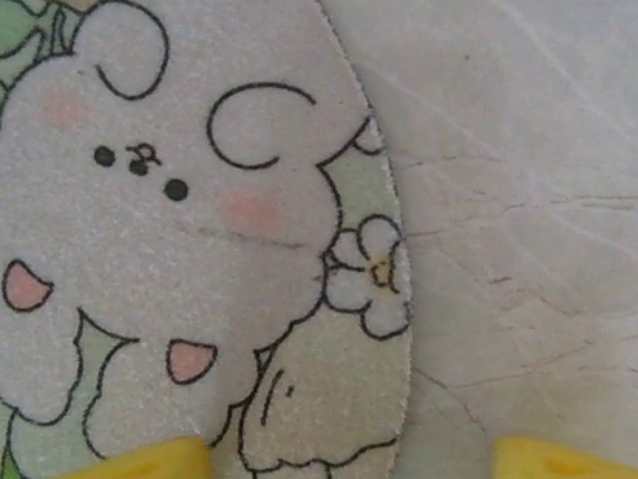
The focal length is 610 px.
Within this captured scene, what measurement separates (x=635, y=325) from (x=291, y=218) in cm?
5.2

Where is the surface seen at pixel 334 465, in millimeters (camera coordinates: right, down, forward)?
(2, 35, 93)

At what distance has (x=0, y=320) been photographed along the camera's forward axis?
3.73 inches

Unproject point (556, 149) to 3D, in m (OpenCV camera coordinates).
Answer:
(0.033, -0.012, 0.082)

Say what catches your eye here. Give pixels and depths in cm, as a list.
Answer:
- bunny [138, 254]: 9.0 cm

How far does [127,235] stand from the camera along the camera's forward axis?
0.09 m

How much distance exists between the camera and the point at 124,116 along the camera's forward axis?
87mm

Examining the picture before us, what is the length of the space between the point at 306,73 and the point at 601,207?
1.76 inches

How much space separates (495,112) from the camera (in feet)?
0.27

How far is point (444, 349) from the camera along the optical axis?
8.9cm

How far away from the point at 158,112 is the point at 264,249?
25mm

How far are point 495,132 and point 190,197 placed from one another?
0.04 meters

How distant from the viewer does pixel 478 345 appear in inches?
3.46

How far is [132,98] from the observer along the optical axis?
0.09 metres

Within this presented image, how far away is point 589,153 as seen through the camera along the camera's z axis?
81 mm
